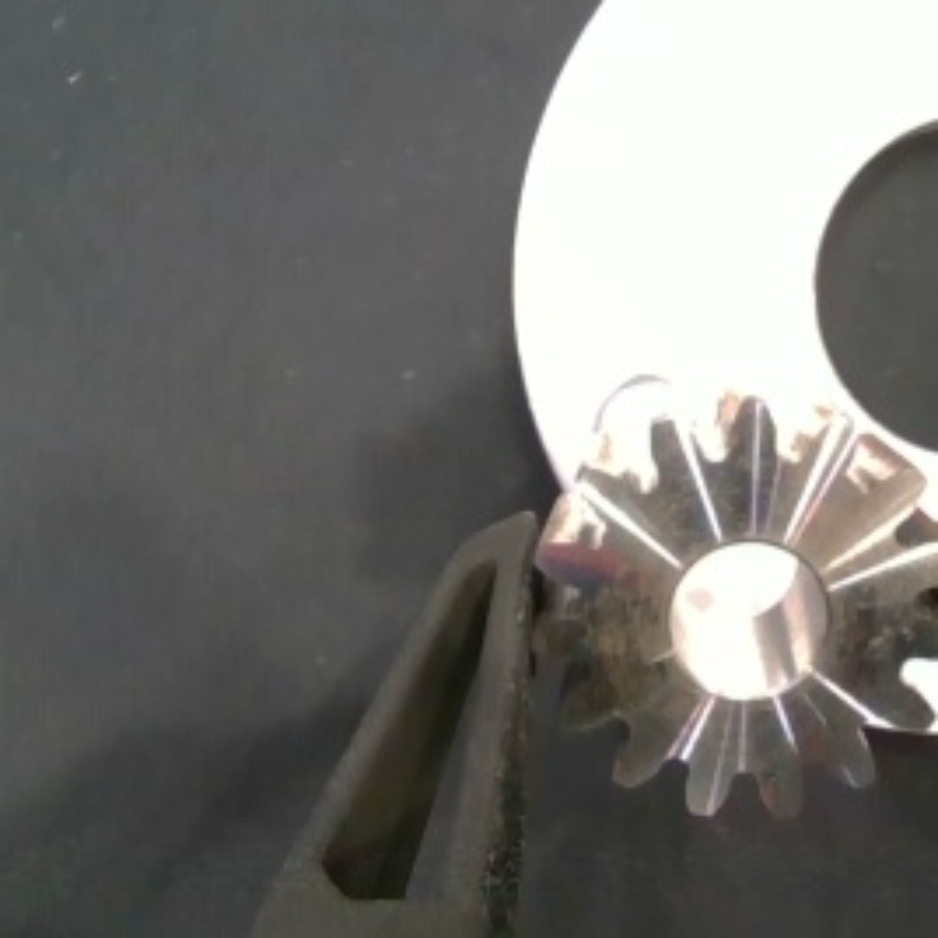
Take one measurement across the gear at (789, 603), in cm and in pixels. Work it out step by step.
Physical size ≈ 3.6 cm
Edge pixels: (551, 603), (929, 603)
Size in pixels = 929 − 551 = 378 px
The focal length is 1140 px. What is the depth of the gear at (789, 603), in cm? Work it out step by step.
Depth = focal length × physical size ÷ size in pixels = 1140 × 3.6 ÷ 378 = 10.9 cm
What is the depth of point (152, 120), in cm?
17.0
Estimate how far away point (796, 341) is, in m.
0.169
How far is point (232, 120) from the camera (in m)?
0.170
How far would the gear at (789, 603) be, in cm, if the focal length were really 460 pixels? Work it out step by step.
Depth = focal length × physical size ÷ size in pixels = 460 × 3.6 ÷ 378 = 4.4 cm
